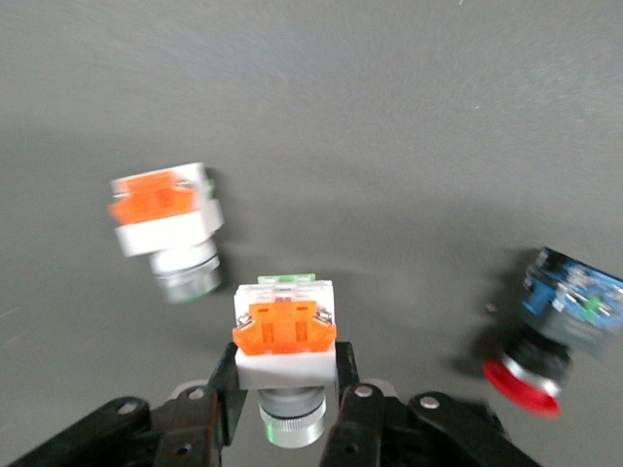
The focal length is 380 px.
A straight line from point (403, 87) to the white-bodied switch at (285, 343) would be 125 mm long.
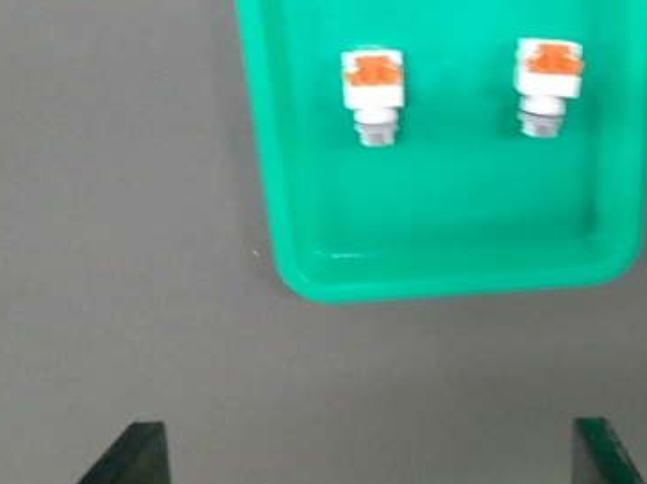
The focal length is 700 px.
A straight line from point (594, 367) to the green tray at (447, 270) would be 158 mm long.
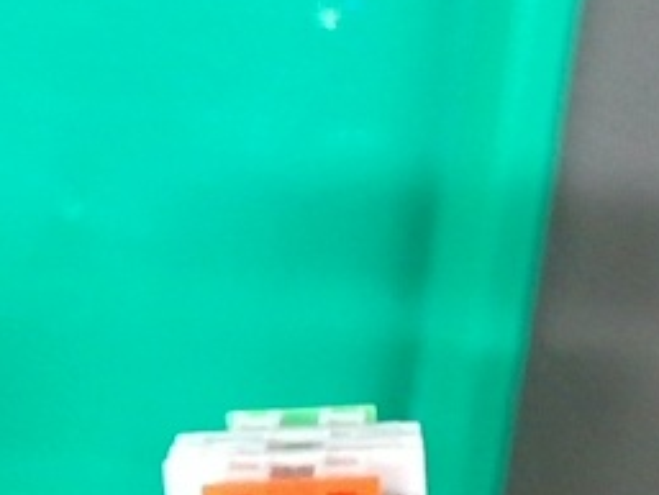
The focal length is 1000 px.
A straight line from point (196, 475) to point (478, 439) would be 147 mm long.
